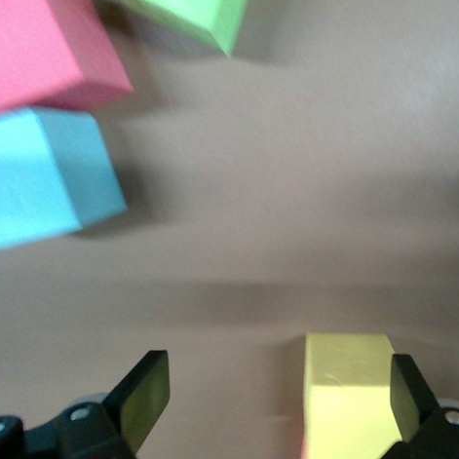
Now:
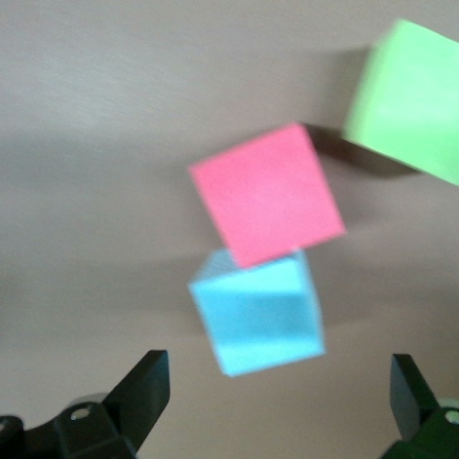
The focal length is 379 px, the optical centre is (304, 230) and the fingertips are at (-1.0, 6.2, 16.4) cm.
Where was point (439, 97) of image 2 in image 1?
out of view
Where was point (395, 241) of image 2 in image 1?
[203, 131]
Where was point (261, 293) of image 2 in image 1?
[0, 155]
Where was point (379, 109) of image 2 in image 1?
out of view
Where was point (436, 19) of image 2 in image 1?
out of view
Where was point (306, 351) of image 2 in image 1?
[60, 228]
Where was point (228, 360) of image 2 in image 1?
out of view
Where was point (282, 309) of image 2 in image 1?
[25, 176]
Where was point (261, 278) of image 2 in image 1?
[1, 135]
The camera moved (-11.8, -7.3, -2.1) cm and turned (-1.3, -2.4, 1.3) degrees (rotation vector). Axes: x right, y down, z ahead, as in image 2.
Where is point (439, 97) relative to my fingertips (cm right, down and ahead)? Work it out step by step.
In image 1: out of view, so can't triangulate
Depth by eye ≈ 18.1 cm
Right of the camera = (x - centre x) * depth / focal length = (439 - 304) * 18.1 / 379 = 6.4 cm
Down from the camera = (y - centre y) * depth / focal length = (97 - 230) * 18.1 / 379 = -6.4 cm
Offset = (right, down, depth) - fingertips = (6.4, -6.4, 18.1) - (-1.0, 6.2, 16.4) = (7.4, -12.6, 1.7) cm
Between the fingers? no
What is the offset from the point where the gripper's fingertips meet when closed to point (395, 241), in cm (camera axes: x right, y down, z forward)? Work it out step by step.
In image 1: (203, 131)
Lens distortion: small
Corrected for the turn = (203, 131) rotated by (1.3, 2.4, -1.3) degrees = (217, 125)
Parallax in x = 217 - 395 = -178 px
Pixels from centre = 217 - 304 = -87 px
Depth = (focal length * move right - pixels from centre * move ahead) / parallax = (379 * (-11.8) - (-87) * (-2.1)) / (-178) = (-4472.2 - 182.7) / (-178) = -4654.9 / (-178) = 26.2 cm
Right of the camera = (x - centre x) * depth / focal length = (395 - 304) * 26.2 / 379 = 6.3 cm
Down from the camera = (y - centre y) * depth / focal length = (241 - 230) * 26.2 / 379 = 0.8 cm
Offset = (right, down, depth) - fingertips = (6.3, 0.8, 26.2) - (-1.0, 6.2, 16.4) = (7.3, -5.4, 9.8) cm
Between the fingers? no
